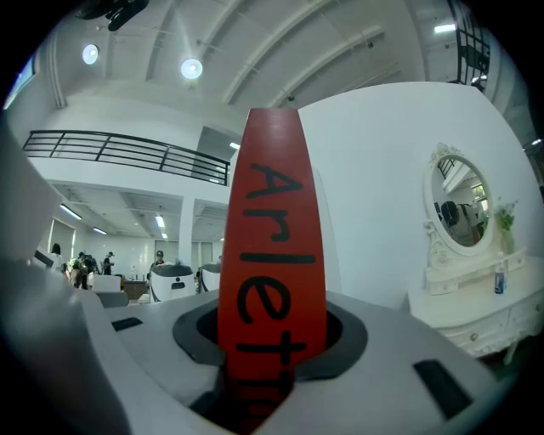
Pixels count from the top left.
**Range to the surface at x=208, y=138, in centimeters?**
358

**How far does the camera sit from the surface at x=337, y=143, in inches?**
41

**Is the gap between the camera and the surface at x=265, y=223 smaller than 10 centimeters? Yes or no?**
Yes.

